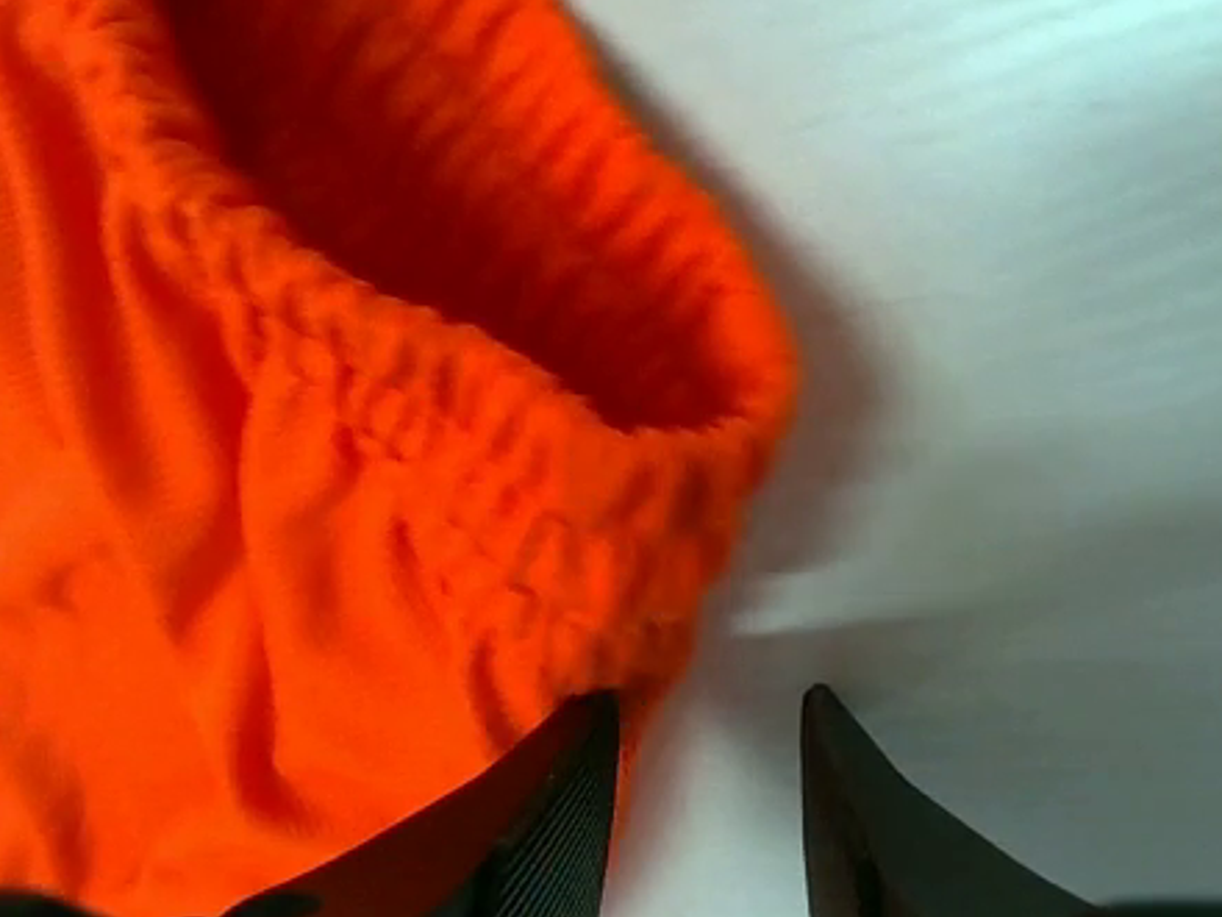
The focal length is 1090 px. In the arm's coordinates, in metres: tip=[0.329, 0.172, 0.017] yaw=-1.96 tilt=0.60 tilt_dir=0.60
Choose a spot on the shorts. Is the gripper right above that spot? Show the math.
Shorts: pixel (201, 659)
Going straight down, the gripper lands at: (732, 684)
Gap right in the image ≈ -0.094 m
Gap up in the image ≈ -0.018 m (as if seen from straight overhead; perspective puts the point's pixel above the landing spot)
Image right, in the arm's axes = (cos(yaw), sin(yaw)) = (cos(-1.96), sin(-1.96)) = (-0.379, -0.925)
Image up, in the arm's axes = (-sin(yaw), cos(yaw)) = (0.925, -0.379)
Move = gap right · image right + gap up · image up = -0.094 · (-0.379, -0.925) + (-0.018) · (0.925, -0.379) = (0.019, 0.094) m
Target = tip + move = (0.329, 0.172) + (0.019, 0.094) = (0.348, 0.266) m
Distance to move = √(0.019² + 0.094²) = 0.096 m
Lined up (within 0.02 m)? 0.096 ≥ 0.02, so no
